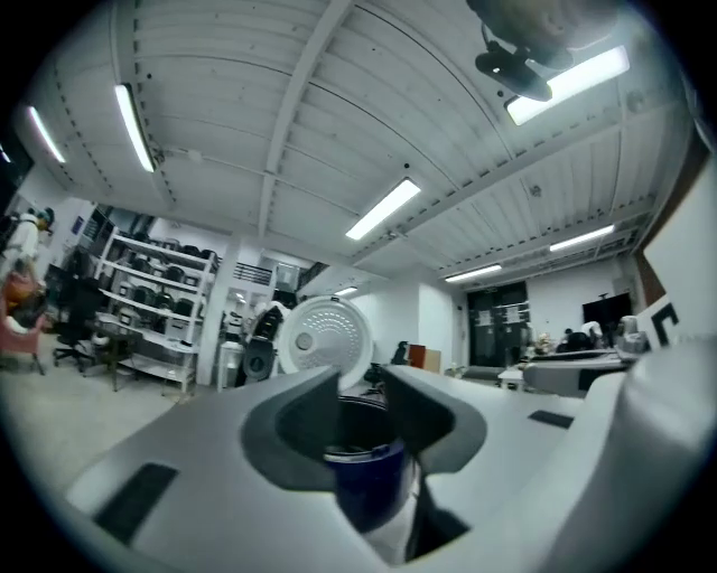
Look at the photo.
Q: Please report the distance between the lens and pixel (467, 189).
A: Pixel (467, 189) sits about 166.5 centimetres away.
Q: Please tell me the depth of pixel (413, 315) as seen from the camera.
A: Pixel (413, 315) sits about 357.2 centimetres away.
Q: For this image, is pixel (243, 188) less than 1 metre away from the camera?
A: No
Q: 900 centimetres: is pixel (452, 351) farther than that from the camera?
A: No
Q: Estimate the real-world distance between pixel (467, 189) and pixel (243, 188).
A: They're about 294.2 centimetres apart.
